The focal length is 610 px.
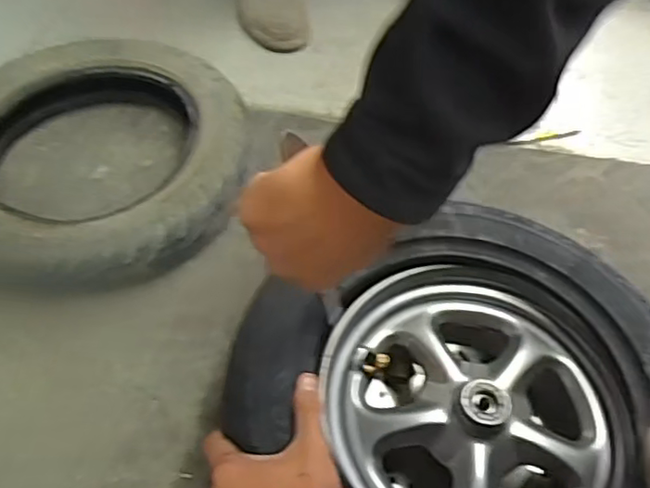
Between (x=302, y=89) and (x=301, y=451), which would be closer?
(x=301, y=451)

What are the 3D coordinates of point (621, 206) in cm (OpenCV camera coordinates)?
(35.6, -4.5, 75.3)

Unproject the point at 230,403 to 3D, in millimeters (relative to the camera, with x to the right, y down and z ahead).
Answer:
(-73, 123, 471)

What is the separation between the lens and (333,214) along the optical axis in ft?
1.076

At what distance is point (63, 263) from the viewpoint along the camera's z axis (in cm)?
59.9

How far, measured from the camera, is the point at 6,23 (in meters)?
1.107

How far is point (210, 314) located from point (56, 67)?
426 millimetres

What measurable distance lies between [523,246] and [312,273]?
0.901 feet

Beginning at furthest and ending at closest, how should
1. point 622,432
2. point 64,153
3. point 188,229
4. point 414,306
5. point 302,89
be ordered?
1. point 302,89
2. point 64,153
3. point 188,229
4. point 414,306
5. point 622,432

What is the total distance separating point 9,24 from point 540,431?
43.99 inches

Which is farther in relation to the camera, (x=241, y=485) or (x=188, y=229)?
(x=188, y=229)

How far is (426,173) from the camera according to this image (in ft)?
0.915

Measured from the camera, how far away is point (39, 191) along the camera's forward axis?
0.753m

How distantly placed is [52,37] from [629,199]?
1004mm

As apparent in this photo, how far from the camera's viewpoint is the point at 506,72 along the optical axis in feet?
0.810

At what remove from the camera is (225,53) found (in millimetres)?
984

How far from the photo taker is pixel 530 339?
56.6 centimetres

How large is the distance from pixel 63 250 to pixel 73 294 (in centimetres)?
6.9

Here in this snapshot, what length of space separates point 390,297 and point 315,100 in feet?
1.365

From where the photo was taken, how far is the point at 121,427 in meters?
0.570

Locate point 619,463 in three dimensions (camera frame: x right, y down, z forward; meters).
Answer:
(0.232, 0.173, 0.494)

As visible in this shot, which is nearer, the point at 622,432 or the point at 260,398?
the point at 260,398

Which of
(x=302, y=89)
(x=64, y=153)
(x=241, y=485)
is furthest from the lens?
(x=302, y=89)
